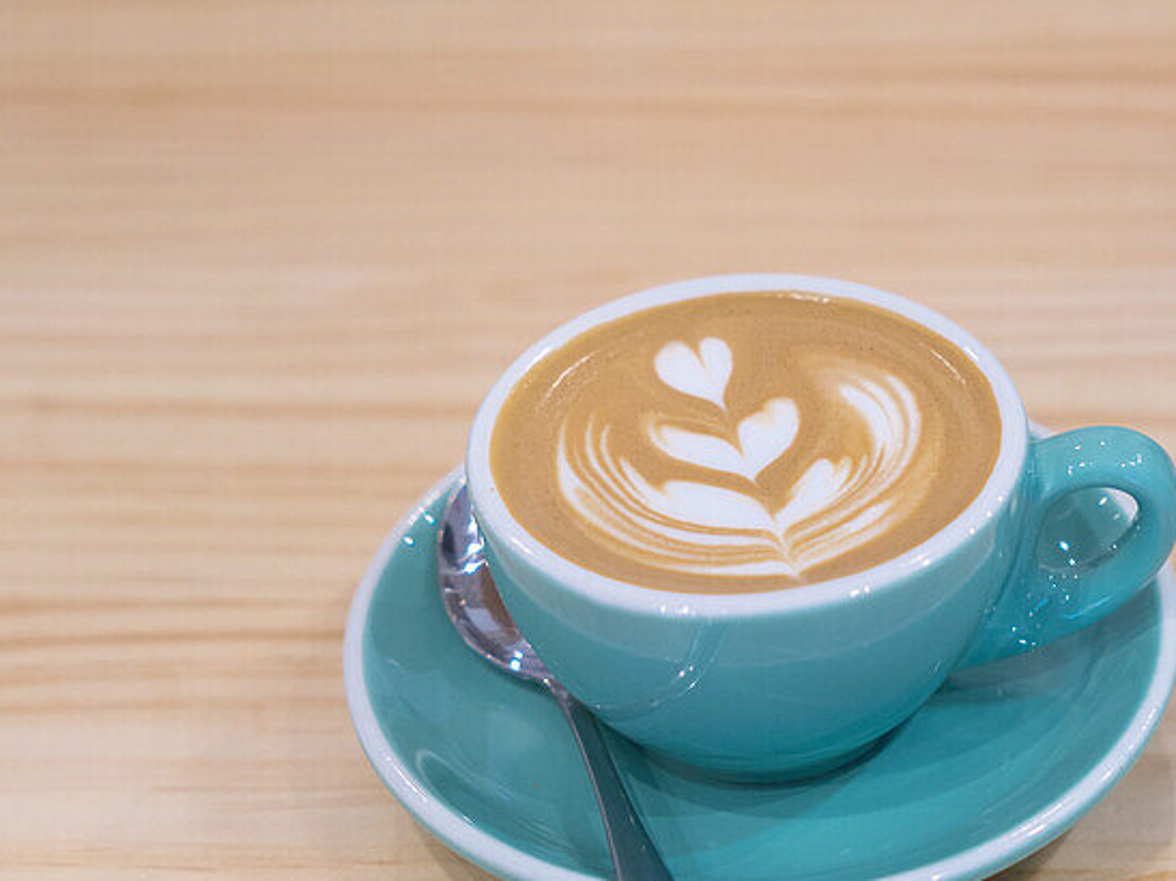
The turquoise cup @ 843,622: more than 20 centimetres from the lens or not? yes
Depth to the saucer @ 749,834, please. around 57.1 centimetres
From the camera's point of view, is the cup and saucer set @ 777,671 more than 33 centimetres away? yes
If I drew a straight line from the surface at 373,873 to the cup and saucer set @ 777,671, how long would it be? around 9.8 centimetres
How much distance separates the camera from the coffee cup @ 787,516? around 57.0 centimetres
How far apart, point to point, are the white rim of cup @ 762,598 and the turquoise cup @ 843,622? around 1.5 centimetres
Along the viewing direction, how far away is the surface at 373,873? around 59.2 centimetres
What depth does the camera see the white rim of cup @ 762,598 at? around 54.0 centimetres
